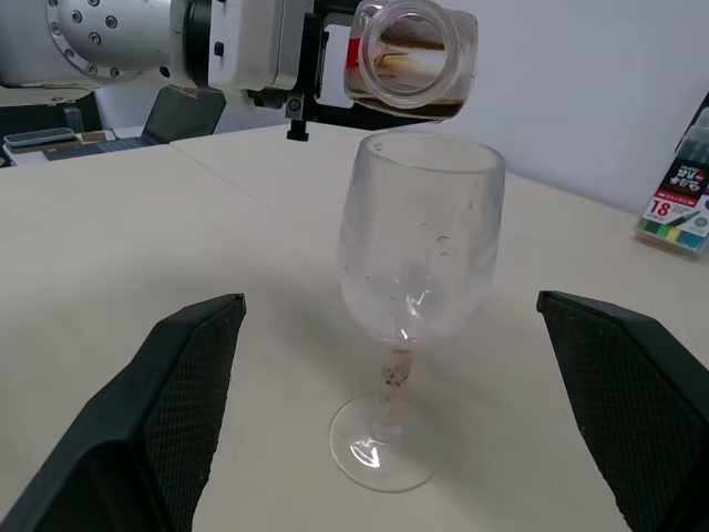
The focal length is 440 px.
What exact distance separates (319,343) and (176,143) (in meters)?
0.563

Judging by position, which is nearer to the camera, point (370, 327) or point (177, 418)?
point (177, 418)

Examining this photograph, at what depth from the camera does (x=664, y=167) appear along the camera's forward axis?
559mm

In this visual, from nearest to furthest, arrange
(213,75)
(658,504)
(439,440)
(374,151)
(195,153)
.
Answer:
(658,504) < (374,151) < (213,75) < (439,440) < (195,153)

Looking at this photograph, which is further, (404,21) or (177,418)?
(404,21)

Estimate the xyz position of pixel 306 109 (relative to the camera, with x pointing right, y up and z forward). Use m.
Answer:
(-0.022, 0.081, 0.223)

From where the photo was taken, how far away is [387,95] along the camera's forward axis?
0.605 ft

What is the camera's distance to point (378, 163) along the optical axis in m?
0.164

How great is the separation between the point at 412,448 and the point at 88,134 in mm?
1181

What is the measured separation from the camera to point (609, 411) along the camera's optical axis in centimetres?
7.6

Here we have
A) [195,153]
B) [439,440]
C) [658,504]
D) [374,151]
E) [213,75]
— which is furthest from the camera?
[195,153]

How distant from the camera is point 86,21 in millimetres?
228

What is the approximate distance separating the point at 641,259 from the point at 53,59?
0.553 meters

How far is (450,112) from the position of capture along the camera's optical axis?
0.192m

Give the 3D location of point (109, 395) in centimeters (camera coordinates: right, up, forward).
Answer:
(-3.4, -1.8, 6.2)

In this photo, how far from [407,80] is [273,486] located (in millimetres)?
209

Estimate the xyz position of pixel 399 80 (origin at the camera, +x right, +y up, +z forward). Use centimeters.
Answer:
(2.1, 7.8, 18.2)

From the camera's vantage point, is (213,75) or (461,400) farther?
(461,400)

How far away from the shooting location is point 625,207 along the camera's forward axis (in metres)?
0.606

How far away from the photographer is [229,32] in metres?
0.189

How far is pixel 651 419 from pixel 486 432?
0.218m

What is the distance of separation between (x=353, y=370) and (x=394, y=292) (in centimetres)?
13.5

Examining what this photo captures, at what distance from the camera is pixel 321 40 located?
206mm
